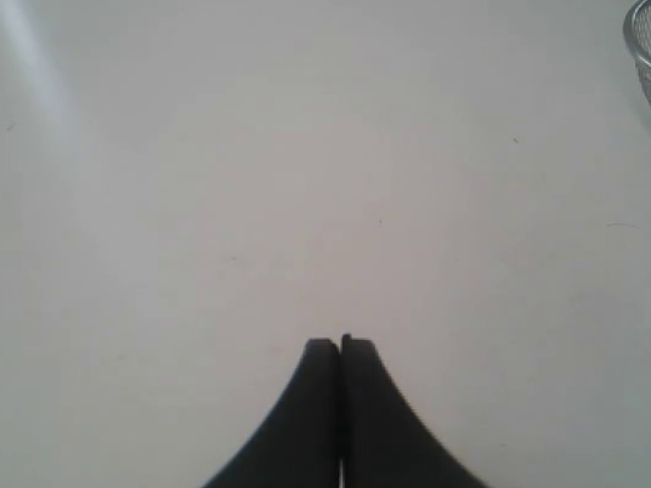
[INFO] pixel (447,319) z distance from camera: 0.294 m.
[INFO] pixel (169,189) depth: 0.380 m.
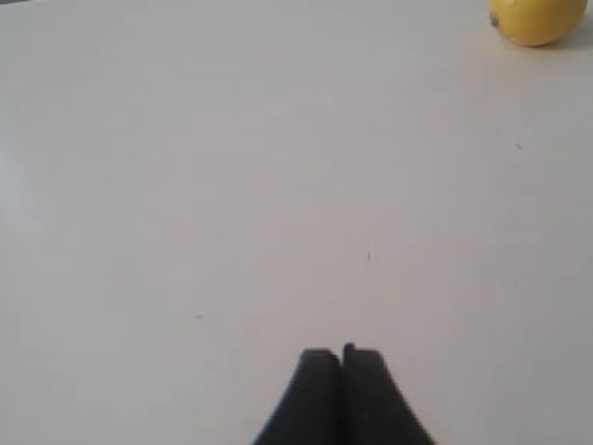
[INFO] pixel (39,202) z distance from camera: 0.432 m.
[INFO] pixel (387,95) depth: 0.466 m.
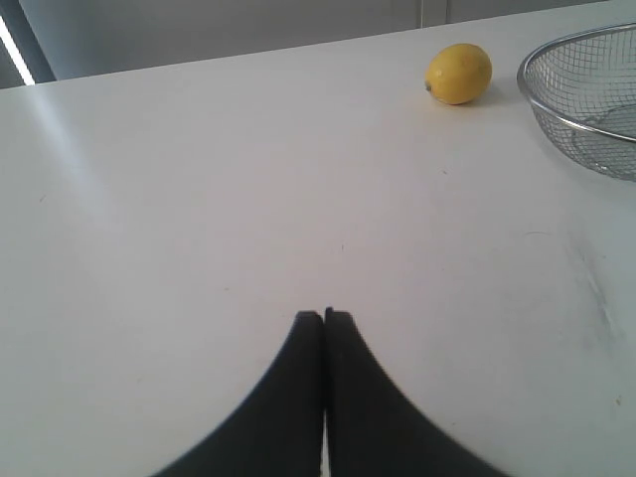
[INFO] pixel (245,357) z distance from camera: 0.293 m.
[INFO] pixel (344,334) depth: 0.103 m.
